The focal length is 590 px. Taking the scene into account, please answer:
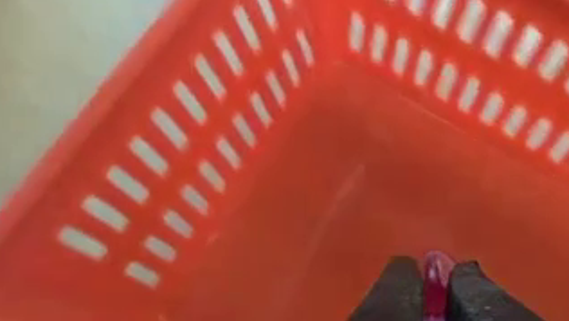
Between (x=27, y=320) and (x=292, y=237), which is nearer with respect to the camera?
(x=27, y=320)

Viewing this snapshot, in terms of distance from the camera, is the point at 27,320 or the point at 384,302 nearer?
the point at 384,302

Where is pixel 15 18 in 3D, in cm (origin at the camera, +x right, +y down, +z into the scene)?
(-7.7, -4.1, 19.1)

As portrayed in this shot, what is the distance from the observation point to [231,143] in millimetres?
150

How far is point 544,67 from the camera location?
128 mm

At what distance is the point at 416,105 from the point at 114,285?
3.55 inches

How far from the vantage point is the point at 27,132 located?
177 millimetres

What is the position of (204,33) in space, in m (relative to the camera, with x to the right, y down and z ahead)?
(-0.015, -0.025, 0.123)

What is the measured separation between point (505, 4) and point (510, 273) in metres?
0.069

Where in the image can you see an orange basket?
(270, 145)

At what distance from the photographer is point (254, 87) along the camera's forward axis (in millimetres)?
147

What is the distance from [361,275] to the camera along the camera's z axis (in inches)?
5.90

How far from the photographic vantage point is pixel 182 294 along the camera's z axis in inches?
6.00

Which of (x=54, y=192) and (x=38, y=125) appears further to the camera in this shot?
(x=38, y=125)

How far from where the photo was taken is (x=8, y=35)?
0.189 metres

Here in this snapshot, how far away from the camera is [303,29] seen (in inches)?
6.05

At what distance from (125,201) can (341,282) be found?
0.187ft

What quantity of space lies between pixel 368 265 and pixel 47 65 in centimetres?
10.9
